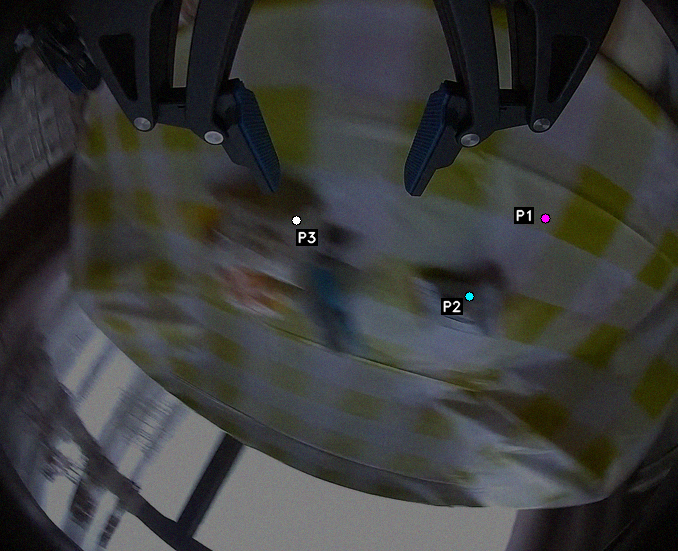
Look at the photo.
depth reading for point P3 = 17.0 centimeters
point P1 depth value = 12.8 centimeters
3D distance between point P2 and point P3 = 12.7 centimeters
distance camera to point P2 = 16.1 centimeters
